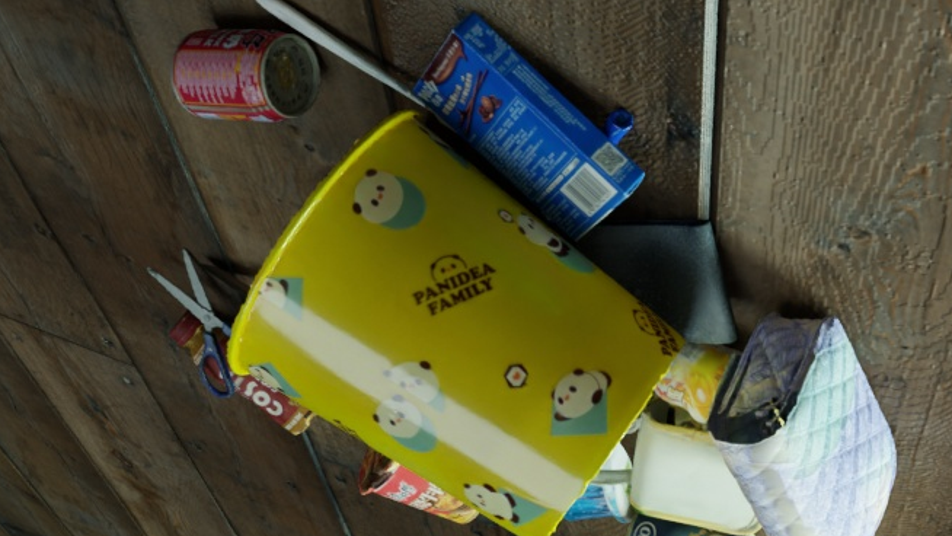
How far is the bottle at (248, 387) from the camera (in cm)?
143.9
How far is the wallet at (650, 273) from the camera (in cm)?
98.8
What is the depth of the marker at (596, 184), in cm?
94.2
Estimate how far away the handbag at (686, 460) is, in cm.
112.8
